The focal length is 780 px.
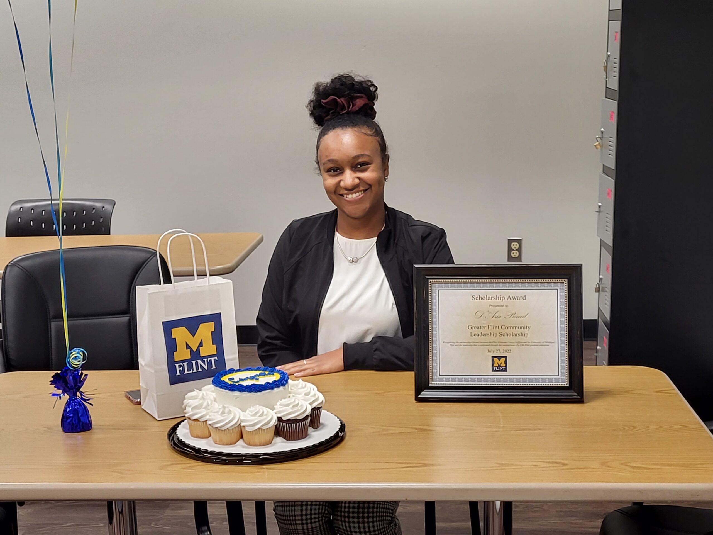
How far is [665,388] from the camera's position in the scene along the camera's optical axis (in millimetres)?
1516

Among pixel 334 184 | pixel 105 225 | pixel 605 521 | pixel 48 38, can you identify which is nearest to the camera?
pixel 605 521

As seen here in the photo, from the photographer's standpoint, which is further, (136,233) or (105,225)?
(136,233)

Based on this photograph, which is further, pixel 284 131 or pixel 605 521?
pixel 284 131

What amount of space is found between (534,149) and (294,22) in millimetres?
1554

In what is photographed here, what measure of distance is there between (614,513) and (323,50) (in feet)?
11.4

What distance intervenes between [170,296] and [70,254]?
85 cm

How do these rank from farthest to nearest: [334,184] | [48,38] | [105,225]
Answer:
1. [48,38]
2. [105,225]
3. [334,184]

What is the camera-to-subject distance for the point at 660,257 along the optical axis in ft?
9.27

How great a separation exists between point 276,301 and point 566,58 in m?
3.04

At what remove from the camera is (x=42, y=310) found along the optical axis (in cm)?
205

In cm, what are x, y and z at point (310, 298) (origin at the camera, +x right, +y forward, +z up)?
(-11, 191, -8)

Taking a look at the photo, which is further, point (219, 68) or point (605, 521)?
point (219, 68)

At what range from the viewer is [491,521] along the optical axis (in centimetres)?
144

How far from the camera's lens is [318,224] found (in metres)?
2.01

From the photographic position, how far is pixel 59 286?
6.75 ft

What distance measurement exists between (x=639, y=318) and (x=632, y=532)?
5.16 feet

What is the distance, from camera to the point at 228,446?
4.06 feet

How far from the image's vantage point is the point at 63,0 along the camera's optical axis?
14.5 feet

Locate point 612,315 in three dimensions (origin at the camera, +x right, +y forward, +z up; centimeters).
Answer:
(96, 290, -18)

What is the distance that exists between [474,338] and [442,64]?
3251 mm

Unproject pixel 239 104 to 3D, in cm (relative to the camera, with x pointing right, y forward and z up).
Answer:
(-68, 450, 95)

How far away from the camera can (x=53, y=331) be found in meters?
2.06
